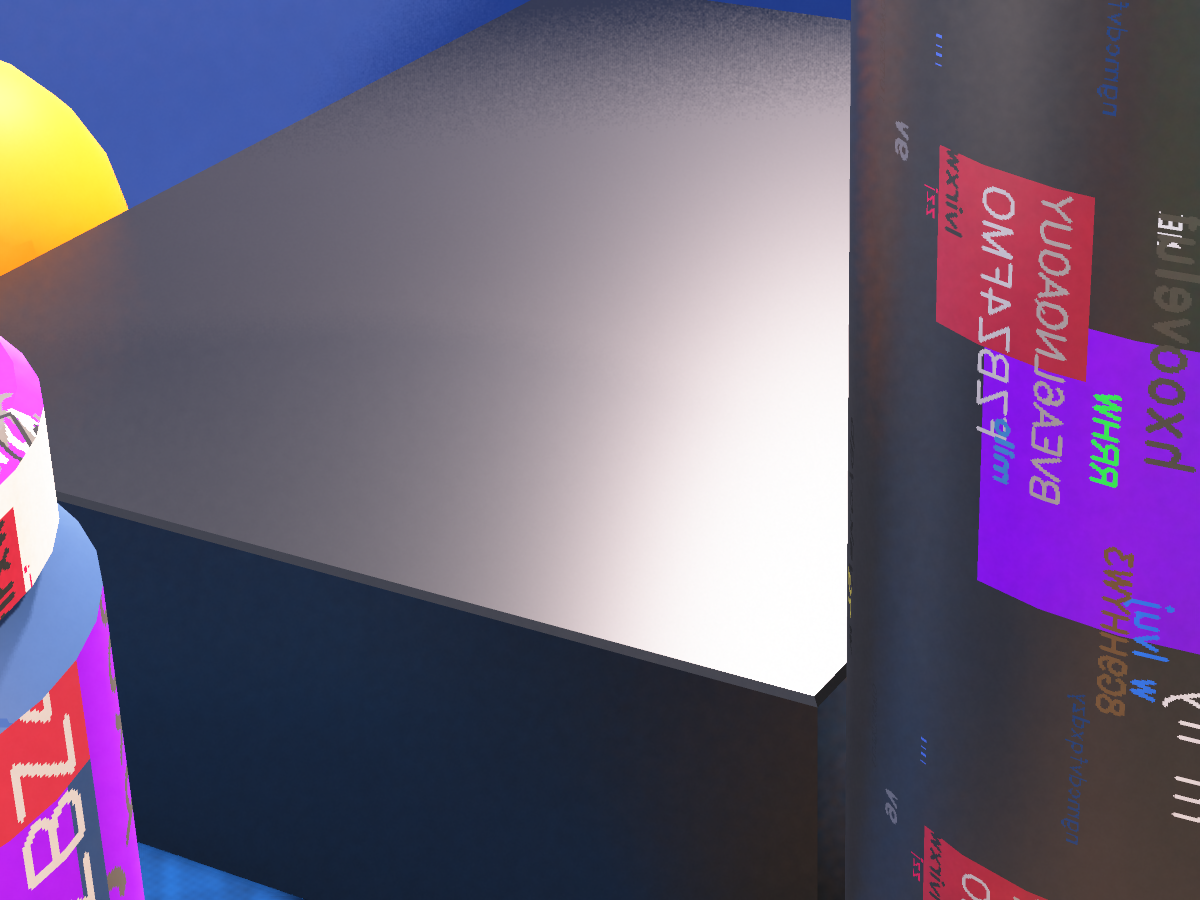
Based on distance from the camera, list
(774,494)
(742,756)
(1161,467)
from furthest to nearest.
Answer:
(774,494) → (742,756) → (1161,467)

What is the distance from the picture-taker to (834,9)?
2.229 feet

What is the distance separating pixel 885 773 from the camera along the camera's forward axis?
0.849 feet

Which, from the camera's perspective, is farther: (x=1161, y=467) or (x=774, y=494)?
(x=774, y=494)

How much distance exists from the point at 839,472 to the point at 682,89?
15.1 cm

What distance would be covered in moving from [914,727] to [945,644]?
1.2 cm

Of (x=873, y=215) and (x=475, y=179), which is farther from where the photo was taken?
(x=475, y=179)

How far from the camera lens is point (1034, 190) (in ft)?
0.707

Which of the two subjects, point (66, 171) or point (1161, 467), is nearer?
point (1161, 467)

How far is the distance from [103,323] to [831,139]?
130 mm

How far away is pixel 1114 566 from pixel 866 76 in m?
0.047

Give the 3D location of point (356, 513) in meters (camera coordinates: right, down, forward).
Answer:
(-0.031, 0.008, 0.343)

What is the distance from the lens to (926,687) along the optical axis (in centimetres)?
24.7

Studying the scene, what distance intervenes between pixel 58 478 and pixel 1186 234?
0.613ft

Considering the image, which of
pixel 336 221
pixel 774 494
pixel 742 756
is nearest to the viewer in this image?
pixel 742 756

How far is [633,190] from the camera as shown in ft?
1.442

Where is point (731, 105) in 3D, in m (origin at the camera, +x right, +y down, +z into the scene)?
(0.023, -0.060, 0.474)

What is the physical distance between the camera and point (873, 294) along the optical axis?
0.242 meters

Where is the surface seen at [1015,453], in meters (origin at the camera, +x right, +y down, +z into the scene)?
(0.035, 0.000, 0.227)

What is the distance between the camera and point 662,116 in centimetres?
47.1

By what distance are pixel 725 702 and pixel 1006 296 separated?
0.096 m

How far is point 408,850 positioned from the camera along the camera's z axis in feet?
1.125

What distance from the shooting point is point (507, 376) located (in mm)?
378
